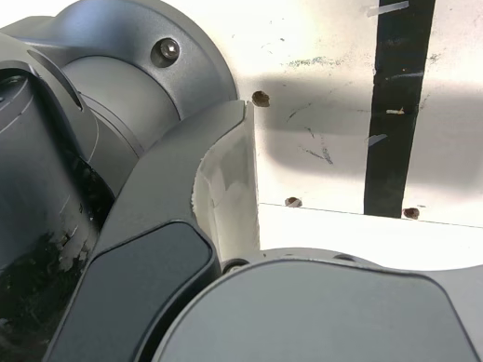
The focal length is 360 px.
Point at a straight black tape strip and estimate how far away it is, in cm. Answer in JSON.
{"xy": [404, 65], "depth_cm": 15.4}
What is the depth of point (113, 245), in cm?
7.2
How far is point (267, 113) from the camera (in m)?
0.186
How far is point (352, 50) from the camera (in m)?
0.156
